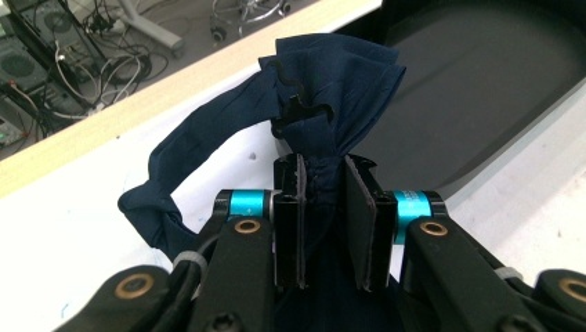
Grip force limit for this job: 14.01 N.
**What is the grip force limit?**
The grip force limit is 14.01 N.

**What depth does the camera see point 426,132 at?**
22.3 centimetres

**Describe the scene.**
A black two-jaw gripper is holding a bunched piece of dark blue fabric over a white surface with a light wooden edge. To the right is a large black surface or tray. Cables and electronic equipment are on the floor in the upper left.

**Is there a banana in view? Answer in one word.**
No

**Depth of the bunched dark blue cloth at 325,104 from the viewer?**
8.7 centimetres

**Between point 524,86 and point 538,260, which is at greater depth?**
Point 524,86

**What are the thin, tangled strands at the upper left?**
They are cables lying near some equipment.

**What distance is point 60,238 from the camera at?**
20.8 centimetres

